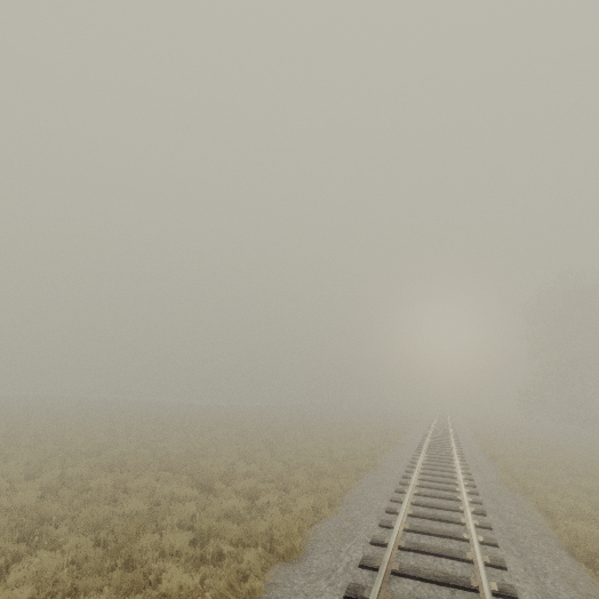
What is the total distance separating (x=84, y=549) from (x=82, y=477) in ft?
21.0

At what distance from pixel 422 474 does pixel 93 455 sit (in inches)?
532

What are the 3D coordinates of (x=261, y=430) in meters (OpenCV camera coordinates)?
(-2.69, 9.63, 27.00)

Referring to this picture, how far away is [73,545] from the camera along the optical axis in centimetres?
753

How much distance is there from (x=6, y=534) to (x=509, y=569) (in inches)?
387

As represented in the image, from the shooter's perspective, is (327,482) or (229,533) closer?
(229,533)

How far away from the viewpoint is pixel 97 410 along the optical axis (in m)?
34.7

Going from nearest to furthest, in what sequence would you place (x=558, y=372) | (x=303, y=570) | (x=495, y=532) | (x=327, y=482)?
(x=303, y=570) → (x=495, y=532) → (x=327, y=482) → (x=558, y=372)

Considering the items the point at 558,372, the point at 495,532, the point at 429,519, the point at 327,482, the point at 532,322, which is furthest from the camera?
the point at 532,322

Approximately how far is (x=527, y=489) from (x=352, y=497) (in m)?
7.35

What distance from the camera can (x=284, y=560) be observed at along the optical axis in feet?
23.0

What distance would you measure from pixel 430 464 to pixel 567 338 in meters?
32.9

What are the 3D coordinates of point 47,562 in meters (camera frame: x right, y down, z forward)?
(-4.49, 4.75, 6.86)

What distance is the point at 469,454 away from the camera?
19643mm

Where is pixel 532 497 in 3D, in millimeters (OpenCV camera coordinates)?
(8281, 7062, 12605)

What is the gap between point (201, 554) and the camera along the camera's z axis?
7909mm

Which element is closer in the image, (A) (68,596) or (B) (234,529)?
(A) (68,596)

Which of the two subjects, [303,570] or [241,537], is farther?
[241,537]

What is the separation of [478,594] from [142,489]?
9.27m

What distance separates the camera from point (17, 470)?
12592mm

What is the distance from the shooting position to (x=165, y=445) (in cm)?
1885

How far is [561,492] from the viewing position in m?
13.0
